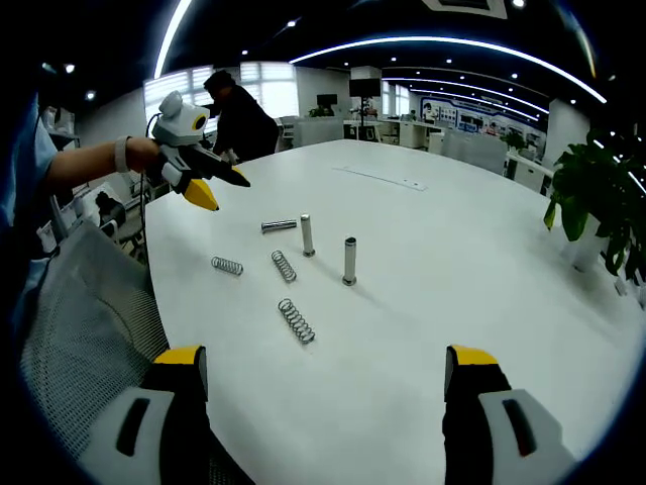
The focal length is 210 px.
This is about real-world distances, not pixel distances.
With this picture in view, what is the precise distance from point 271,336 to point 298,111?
5.634 metres

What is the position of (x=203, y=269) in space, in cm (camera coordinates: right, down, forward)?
(-18.5, 2.9, 28.0)

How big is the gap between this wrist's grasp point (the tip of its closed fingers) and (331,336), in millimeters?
72

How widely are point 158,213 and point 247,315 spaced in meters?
0.525

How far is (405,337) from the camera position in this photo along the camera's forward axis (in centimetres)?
18.6

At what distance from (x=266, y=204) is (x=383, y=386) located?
40.9 cm

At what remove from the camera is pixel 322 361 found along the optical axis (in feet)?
0.567

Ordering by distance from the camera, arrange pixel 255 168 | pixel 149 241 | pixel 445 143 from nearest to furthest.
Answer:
pixel 149 241, pixel 255 168, pixel 445 143

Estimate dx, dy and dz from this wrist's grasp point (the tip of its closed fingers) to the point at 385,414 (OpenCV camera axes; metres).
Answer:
(0.042, 0.069, 0.002)

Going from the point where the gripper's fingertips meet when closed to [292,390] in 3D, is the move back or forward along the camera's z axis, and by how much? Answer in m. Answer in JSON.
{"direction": "forward", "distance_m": 0.024}

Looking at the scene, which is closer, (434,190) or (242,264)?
(242,264)

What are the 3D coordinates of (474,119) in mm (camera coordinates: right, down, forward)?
(4260, -3756, 4176)

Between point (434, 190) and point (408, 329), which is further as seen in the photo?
point (434, 190)

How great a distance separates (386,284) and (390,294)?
1.6 centimetres

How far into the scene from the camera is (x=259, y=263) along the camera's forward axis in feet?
0.941

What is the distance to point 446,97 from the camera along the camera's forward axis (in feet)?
16.090

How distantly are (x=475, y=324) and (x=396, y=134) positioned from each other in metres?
6.095

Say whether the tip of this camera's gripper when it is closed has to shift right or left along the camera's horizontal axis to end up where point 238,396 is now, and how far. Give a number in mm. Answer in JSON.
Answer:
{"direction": "left", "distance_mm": 81}

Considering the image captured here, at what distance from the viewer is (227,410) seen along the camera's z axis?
12.8 centimetres

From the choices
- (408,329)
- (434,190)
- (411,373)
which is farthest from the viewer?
(434,190)

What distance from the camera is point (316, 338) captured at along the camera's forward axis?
192 mm

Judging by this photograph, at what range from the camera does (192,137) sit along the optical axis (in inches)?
9.49

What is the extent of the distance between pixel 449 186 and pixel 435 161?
0.342 metres

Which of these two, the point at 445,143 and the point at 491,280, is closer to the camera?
the point at 491,280

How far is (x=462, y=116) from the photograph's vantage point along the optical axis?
4430 mm

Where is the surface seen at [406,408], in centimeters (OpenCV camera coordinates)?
(6.4, 12.9, 12.9)

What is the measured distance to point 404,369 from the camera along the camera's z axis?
0.159m
